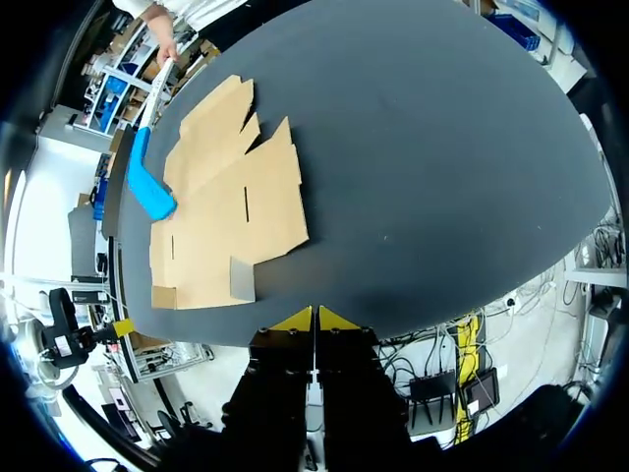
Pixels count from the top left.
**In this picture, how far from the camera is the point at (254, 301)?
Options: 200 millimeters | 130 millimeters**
200 millimeters

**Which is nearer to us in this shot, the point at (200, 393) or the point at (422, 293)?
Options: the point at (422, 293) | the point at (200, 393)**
the point at (422, 293)

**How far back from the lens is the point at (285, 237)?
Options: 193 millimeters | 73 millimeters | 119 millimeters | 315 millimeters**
193 millimeters

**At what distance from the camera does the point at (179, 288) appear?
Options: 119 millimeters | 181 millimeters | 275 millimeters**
275 millimeters

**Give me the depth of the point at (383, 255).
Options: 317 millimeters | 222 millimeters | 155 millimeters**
155 millimeters

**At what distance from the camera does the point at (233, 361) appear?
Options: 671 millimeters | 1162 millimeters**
1162 millimeters

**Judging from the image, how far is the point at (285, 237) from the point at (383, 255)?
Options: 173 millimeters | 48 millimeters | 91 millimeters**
91 millimeters

